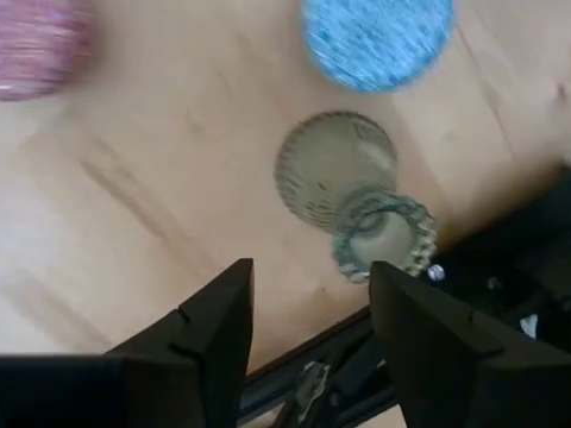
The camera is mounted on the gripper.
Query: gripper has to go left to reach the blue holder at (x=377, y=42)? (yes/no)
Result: No
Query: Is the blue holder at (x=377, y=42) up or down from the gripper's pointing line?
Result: Up
